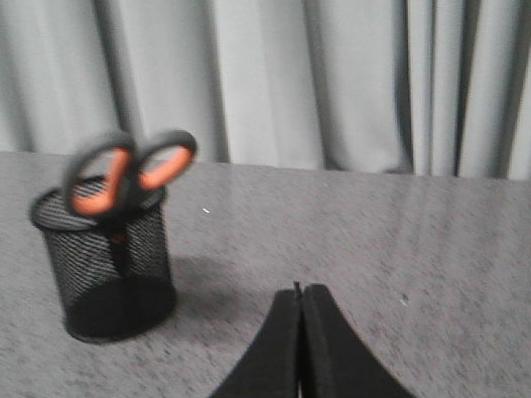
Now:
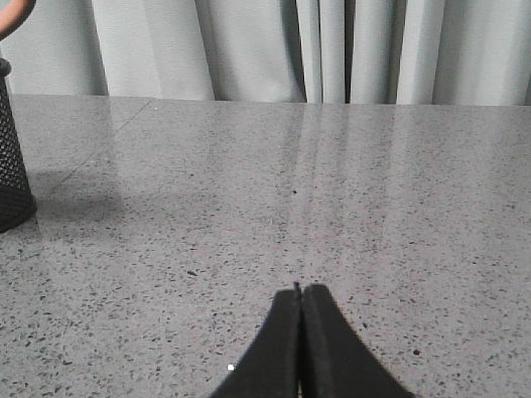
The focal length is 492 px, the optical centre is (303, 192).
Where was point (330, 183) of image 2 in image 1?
[439, 287]
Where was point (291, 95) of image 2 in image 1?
[399, 162]
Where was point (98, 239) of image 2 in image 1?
[229, 343]
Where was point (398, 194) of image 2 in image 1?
[511, 308]
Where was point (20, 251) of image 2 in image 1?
[166, 352]
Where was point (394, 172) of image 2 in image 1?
[506, 276]
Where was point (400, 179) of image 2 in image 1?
[513, 287]
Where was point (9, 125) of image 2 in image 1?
[162, 240]
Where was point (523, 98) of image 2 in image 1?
out of view
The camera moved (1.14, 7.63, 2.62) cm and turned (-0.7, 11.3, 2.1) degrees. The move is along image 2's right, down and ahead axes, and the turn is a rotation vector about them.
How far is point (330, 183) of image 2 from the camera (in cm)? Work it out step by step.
In image 1: (439, 287)
Lens distortion: small
Corrected for the turn = (439, 287) rotated by (0.7, -11.3, -2.1) degrees = (342, 275)
Disparity in y = 275 - 183 = 92 px
Pixels from centre = 275 - 192 = 83 px
Depth = (focal length · move down - pixels from centre · move ahead) / disparity = (492 · 7.63 - 83 · 2.62) / 92 = (3753.96 - 217.46) / 92 = 3536.5 / 92 = 38.4 cm
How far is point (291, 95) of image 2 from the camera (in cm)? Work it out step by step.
In image 1: (399, 162)
Lens distortion: small
Corrected for the turn = (399, 162) rotated by (0.7, -11.3, -2.1) degrees = (300, 155)
Disparity in y = 155 - 95 = 60 px
Pixels from centre = 155 - 192 = -37 px
Depth = (focal length · move down - pixels from centre · move ahead) / disparity = (492 · 7.63 - (-37) · 2.62) / 60 = (3753.96 - (-96.94)) / 60 = 3850.9 / 60 = 64.2 cm
